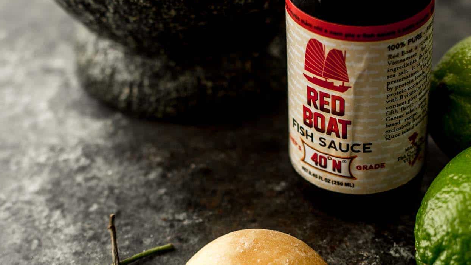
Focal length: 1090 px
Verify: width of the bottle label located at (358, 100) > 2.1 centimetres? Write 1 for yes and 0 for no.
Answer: 1
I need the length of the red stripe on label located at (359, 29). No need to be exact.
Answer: End to end, the red stripe on label located at (359, 29) spans about 5 centimetres.
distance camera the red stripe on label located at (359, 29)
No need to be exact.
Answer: The distance between the lens and the red stripe on label located at (359, 29) is 39 centimetres.
